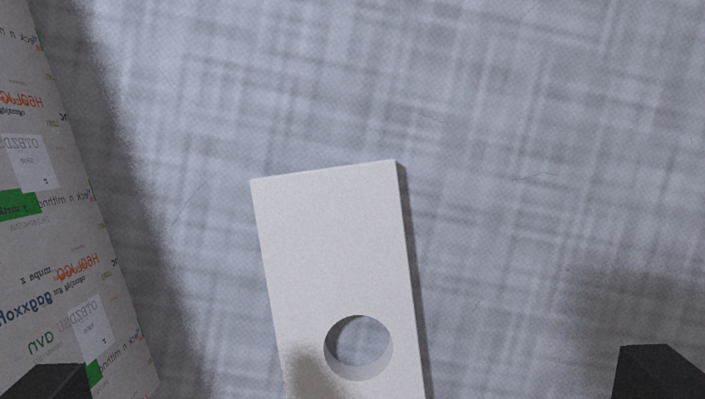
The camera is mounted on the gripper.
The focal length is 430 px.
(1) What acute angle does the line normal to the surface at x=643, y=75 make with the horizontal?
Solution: 90 deg
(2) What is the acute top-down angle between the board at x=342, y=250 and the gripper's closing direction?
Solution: 84 deg
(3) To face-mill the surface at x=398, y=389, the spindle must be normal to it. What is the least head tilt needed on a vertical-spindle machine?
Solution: 0 deg
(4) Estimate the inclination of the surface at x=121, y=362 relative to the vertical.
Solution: 0 deg
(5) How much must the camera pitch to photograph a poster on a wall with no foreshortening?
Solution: 83 deg
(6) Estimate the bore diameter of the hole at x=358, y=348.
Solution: 1.2 inches
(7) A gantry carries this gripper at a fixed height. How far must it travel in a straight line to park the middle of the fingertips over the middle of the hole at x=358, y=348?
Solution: 1.4 inches
